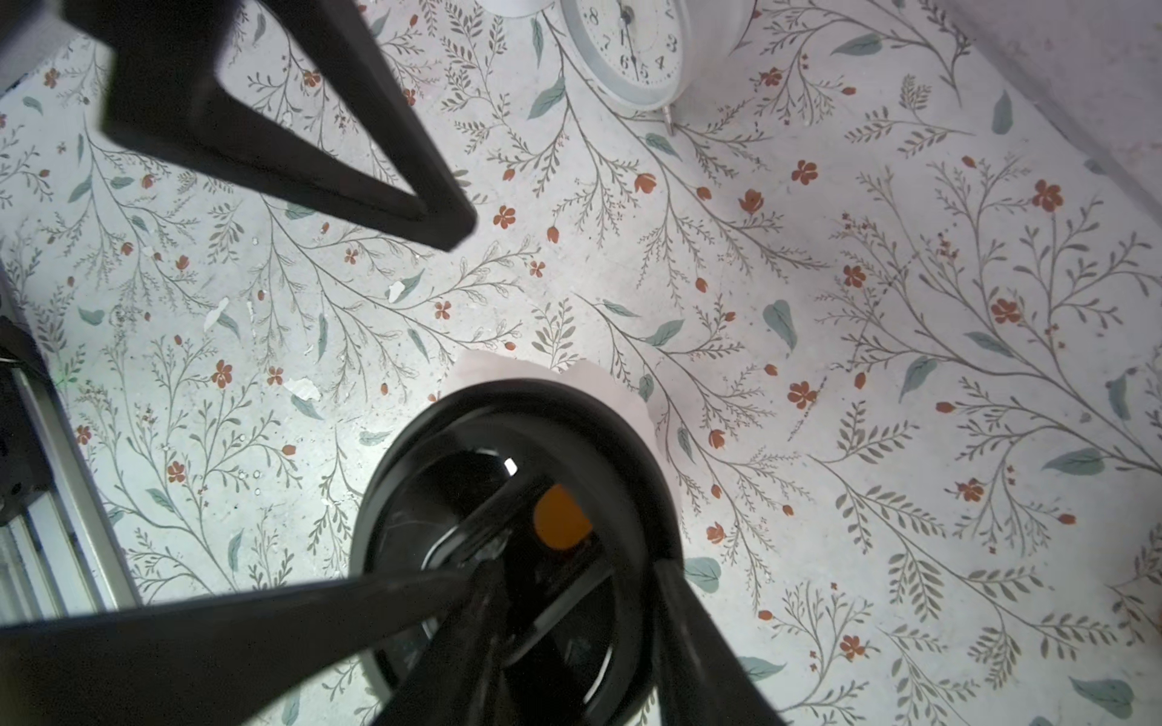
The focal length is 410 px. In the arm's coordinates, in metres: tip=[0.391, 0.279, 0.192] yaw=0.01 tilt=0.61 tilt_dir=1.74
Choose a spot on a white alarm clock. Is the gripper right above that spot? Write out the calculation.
White alarm clock: at (647, 46)
Spot straight below the gripper: (607, 474)
Gap right in the image ≈ 0.027 m
Gap up in the image ≈ 0.247 m
Image right, in the arm's axes = (cos(yaw), sin(yaw)) = (cos(0.01), sin(0.01)) = (1.000, 0.010)
Image up, in the arm's axes = (-sin(yaw), cos(yaw)) = (-0.010, 1.000)
Move = gap right · image right + gap up · image up = 0.027 · (1.000, 0.010) + 0.247 · (-0.010, 1.000) = (0.025, 0.247) m
New position = tip + move = (0.391, 0.279) + (0.025, 0.247) = (0.416, 0.526) m
Length of the move = √(0.025² + 0.247²) = 0.248 m
Lined up (within 0.02 m)? 0.248 ≥ 0.02, so no
